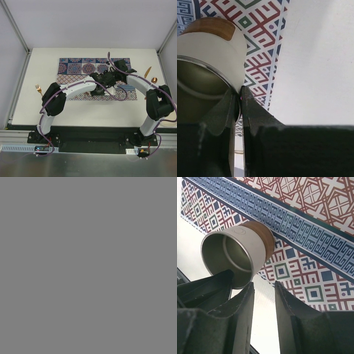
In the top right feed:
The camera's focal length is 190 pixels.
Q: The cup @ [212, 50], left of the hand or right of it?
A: left
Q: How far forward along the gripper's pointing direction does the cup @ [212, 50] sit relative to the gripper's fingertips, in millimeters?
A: 11
